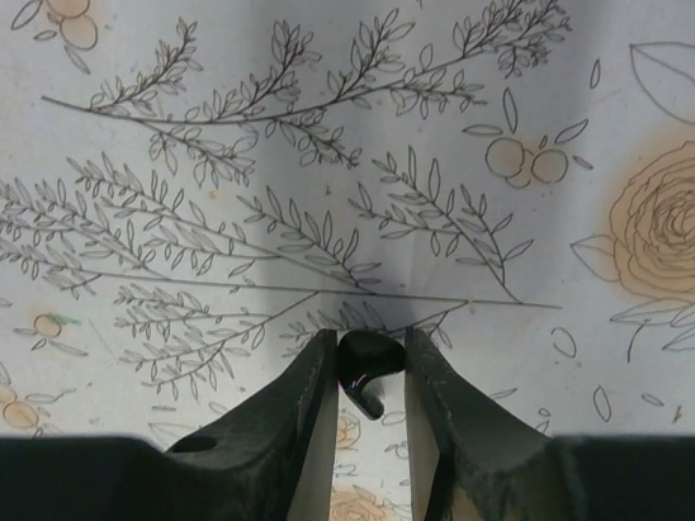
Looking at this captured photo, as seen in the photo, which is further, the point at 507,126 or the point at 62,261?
the point at 62,261

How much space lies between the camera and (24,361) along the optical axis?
0.176 meters

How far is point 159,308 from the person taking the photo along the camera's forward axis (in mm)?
159

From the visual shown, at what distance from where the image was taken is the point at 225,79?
12.8 cm

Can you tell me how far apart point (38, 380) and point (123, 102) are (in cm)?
9.9

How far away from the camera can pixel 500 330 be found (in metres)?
0.147

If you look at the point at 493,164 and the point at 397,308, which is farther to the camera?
the point at 397,308

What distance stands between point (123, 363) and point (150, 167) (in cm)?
6.5

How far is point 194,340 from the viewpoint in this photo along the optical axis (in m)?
0.163

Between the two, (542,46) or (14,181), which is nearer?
(542,46)

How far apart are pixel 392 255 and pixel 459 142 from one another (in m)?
0.033

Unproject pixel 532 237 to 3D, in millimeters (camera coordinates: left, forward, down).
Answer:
(-46, 134, -6)

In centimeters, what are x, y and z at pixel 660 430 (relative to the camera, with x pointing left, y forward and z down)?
(-9.1, 15.3, 5.0)

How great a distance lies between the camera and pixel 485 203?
0.132 m

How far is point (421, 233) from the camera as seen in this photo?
13.8 cm

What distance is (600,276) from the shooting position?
0.136 meters

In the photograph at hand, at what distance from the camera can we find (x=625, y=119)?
119 millimetres

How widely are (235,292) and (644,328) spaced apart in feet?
0.363

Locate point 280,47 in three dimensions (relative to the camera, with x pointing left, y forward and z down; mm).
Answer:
(15, 123, -47)

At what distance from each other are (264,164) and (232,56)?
25 mm

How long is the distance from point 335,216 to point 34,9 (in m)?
0.082
